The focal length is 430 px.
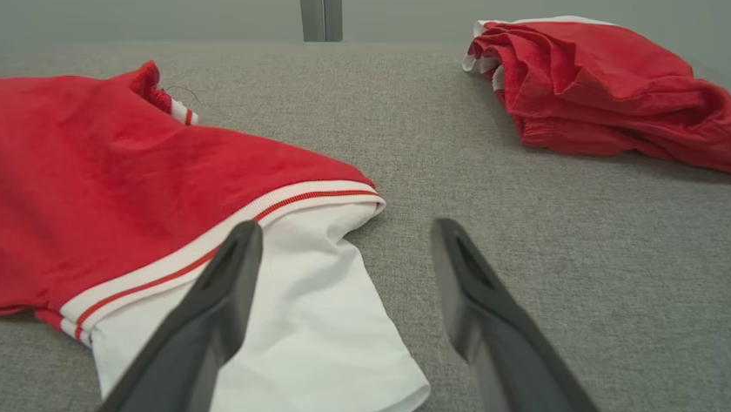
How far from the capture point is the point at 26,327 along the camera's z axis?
7.14 inches

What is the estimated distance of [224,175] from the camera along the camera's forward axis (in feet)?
0.674

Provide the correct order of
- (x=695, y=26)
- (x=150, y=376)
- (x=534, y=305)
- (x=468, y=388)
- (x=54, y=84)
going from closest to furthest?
(x=150, y=376) < (x=468, y=388) < (x=534, y=305) < (x=54, y=84) < (x=695, y=26)

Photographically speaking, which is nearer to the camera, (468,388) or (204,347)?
(204,347)

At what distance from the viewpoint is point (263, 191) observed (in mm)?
201

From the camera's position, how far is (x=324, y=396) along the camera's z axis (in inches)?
6.19

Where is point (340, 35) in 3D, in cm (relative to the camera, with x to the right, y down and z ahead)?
(-4.3, -29.5, 73.2)

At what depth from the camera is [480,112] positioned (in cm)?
29.8

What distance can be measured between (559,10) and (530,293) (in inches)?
25.17

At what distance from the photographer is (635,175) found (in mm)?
251

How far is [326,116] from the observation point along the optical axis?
0.296 m

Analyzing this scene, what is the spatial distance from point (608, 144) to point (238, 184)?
0.207 meters

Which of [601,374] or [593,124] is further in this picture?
[593,124]

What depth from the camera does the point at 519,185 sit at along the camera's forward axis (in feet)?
0.801

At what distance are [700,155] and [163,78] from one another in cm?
38.2

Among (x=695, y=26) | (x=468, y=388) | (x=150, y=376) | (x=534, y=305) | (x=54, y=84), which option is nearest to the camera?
(x=150, y=376)

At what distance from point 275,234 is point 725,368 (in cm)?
18.7

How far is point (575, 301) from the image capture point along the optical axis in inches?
7.62

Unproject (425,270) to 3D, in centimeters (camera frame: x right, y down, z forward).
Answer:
(2.7, 3.0, 20.2)

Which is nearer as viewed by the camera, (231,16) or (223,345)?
(223,345)

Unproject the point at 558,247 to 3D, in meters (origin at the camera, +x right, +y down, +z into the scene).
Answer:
(0.092, 0.020, 0.213)

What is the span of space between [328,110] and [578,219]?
17.2 cm
